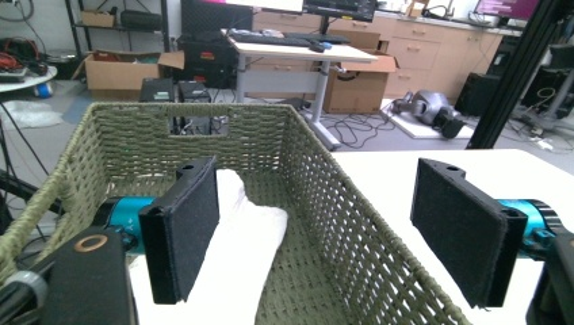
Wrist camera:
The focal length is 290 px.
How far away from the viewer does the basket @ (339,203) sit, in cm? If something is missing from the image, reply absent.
29.0

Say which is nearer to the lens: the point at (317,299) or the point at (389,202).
point at (317,299)

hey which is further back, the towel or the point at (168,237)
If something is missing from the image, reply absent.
towel

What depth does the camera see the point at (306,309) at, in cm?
28.1

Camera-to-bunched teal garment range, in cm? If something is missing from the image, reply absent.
absent

